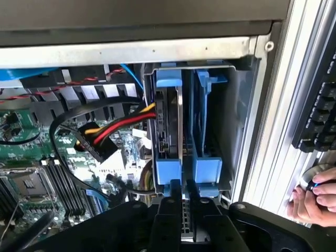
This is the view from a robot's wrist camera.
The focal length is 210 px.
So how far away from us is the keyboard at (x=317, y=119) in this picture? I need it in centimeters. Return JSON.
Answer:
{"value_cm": 29.6}
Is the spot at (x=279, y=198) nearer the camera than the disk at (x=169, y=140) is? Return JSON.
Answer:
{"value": false}
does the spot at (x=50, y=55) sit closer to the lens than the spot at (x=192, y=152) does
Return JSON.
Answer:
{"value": true}
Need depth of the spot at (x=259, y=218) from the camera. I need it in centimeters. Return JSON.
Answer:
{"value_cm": 9.2}
